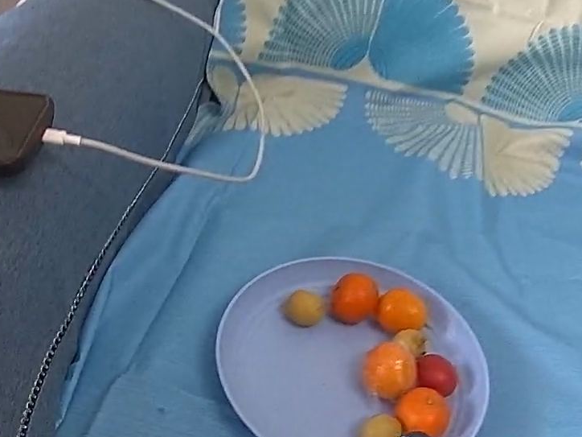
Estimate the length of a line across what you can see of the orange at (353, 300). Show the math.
Actual size ≈ 3.8 cm
Edges: (352, 324), (356, 272)
Size in the image = √((356 − 352)² + (324 − 272)²) = 52 px
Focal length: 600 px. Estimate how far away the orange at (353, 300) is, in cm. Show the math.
Distance from the camera = focal length × actual size / size in the image = 600 × 3.8 / 52 = 43.8 cm
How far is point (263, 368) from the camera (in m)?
0.402
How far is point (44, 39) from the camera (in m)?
0.429
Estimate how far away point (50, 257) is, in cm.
34.9
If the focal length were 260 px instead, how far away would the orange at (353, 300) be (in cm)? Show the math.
Distance from the camera = focal length × actual size / size in the image = 260 × 3.8 / 52 = 19.0 cm
